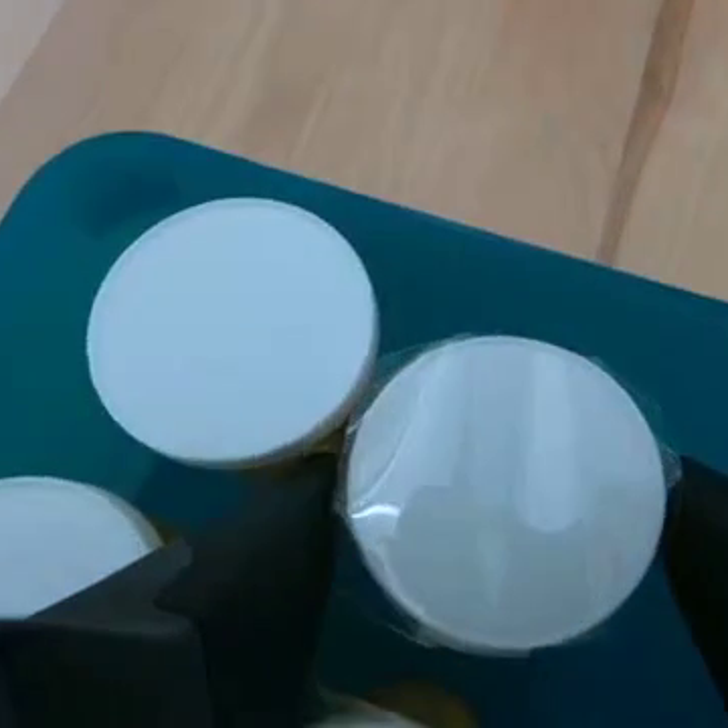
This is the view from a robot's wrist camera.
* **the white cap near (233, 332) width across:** 4.5 centimetres
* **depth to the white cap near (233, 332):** 10.1 centimetres
